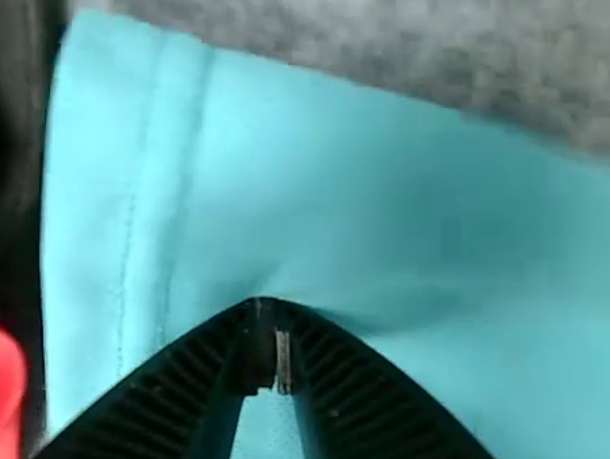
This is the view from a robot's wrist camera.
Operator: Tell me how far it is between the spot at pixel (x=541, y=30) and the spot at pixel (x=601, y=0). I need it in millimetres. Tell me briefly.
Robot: Just about 8 mm.
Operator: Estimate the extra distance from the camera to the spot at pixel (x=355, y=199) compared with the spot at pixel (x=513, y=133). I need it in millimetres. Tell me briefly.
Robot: The spot at pixel (x=355, y=199) sits 21 mm further back.
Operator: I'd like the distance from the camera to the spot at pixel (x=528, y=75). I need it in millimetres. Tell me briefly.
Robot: 86 mm, roughly.
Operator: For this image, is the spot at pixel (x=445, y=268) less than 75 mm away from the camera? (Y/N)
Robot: N
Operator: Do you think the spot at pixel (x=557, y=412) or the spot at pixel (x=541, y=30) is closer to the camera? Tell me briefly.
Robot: Looks like the spot at pixel (x=541, y=30).
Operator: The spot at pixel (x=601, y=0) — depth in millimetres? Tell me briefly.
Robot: 80 mm or so.
